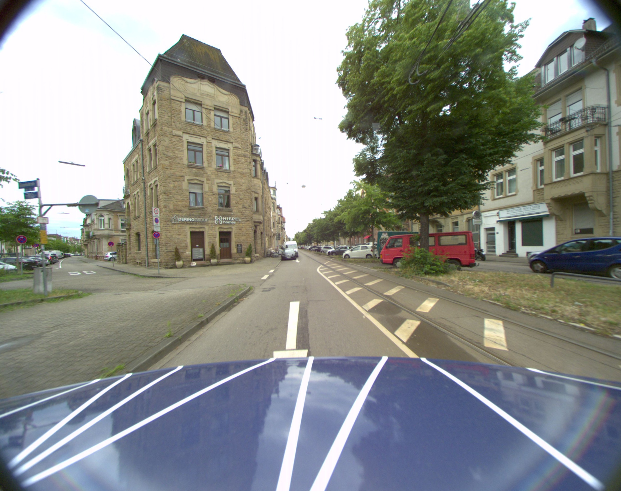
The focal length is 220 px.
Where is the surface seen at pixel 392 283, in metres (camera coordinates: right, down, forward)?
(3.41, 1.48, 9.18)

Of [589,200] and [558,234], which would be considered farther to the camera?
[558,234]

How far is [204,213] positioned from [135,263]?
1109 centimetres

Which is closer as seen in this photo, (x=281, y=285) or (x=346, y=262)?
(x=281, y=285)

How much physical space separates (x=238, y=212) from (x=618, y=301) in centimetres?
2113

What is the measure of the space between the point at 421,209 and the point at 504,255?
14.6 m

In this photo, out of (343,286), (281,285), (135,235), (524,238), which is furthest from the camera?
(135,235)

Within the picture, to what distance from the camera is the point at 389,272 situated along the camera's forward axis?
1104 centimetres

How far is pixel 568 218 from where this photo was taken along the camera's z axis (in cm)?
1439

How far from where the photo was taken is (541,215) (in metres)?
15.6

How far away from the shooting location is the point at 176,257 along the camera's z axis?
17.3 m

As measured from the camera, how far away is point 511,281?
763cm

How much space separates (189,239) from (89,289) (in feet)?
28.2

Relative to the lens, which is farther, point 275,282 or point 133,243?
point 133,243

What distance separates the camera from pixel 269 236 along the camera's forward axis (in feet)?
119

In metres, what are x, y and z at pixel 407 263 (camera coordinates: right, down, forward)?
(4.49, 0.72, 10.16)

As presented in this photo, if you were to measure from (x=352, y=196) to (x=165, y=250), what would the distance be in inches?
769

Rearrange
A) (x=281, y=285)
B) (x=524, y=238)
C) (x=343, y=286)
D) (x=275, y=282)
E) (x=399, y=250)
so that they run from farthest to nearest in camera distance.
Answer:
(x=524, y=238) → (x=399, y=250) → (x=275, y=282) → (x=281, y=285) → (x=343, y=286)

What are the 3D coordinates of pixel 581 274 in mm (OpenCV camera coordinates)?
(10574, 1050, 8551)

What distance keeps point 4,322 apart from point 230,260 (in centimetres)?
1523

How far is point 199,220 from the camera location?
18586 mm

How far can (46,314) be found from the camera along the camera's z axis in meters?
5.56

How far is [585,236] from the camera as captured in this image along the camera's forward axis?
13.6m
